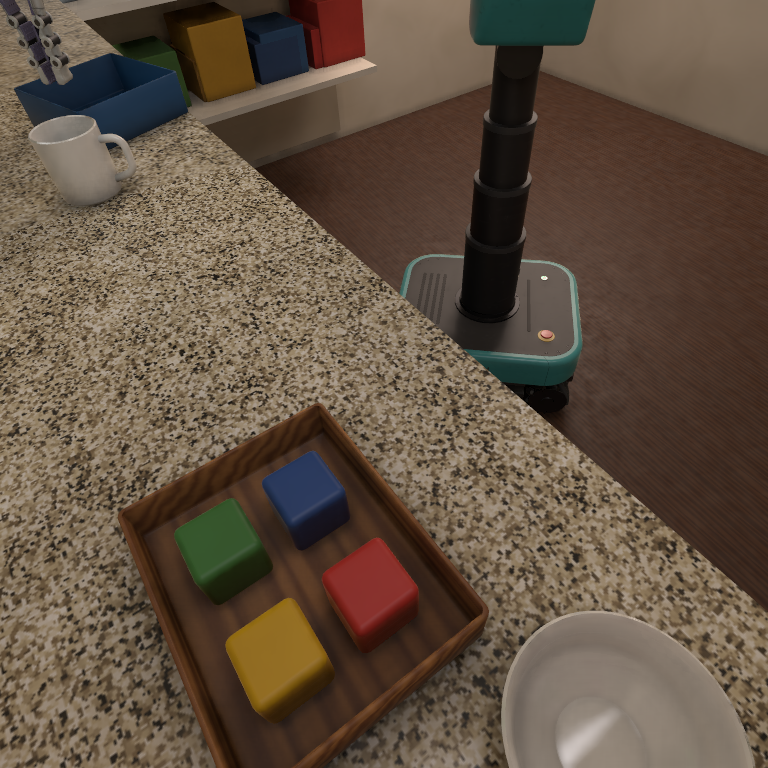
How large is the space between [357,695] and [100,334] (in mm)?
471

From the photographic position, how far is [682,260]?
6.849ft

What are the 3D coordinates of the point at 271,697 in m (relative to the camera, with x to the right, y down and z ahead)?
(-0.065, 0.182, 0.306)

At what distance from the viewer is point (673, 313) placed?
6.216 feet

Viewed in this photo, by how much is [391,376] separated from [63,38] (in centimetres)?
140.9

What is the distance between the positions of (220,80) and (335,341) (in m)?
2.017

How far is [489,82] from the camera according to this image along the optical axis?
129.71 inches

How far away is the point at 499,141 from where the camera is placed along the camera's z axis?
1.199 metres

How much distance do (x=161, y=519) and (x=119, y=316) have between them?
0.964ft

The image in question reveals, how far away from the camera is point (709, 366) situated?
172.6 centimetres

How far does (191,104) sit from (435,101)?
5.242 feet

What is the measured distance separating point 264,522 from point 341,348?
0.208 meters

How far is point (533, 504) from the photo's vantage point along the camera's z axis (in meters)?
0.436

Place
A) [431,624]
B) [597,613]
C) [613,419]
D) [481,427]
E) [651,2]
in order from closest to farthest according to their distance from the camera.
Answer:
1. [597,613]
2. [431,624]
3. [481,427]
4. [613,419]
5. [651,2]

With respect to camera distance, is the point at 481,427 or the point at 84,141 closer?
the point at 481,427

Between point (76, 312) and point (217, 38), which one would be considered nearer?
point (76, 312)

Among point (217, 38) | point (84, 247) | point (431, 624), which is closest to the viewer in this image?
point (431, 624)

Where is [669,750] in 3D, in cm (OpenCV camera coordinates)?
(17.0, 21.8, 31.4)

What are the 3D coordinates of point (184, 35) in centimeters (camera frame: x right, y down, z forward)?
(-75.0, -131.0, 198.6)

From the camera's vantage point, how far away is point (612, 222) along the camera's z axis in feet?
7.474

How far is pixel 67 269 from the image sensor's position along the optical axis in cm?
68.1

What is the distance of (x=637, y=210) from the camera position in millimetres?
2329

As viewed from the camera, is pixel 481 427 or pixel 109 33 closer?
pixel 481 427
